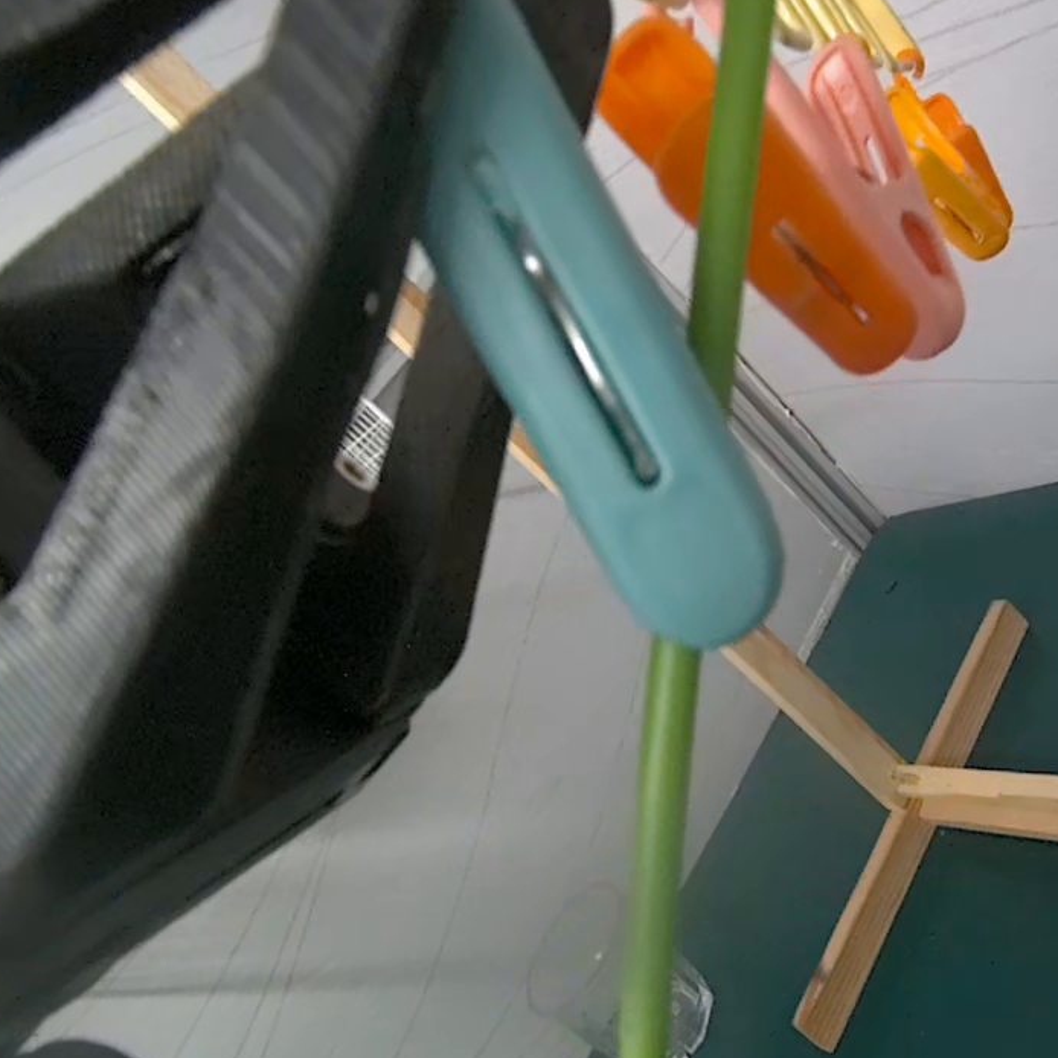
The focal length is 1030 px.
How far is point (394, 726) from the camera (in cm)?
12.0
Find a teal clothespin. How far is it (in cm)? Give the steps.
Position in the image: (541, 269)
Edge pixels: (485, 359), (651, 275)
Span in pixels = √((651 - 485)² + (359 - 275)²) = 186 px
True span ≈ 1.5 cm
Distance from the camera = focal length · true span / span in pixels = 1030 · 1.5 / 186 = 8.3 cm
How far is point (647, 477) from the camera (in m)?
0.088
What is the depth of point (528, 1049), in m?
0.740
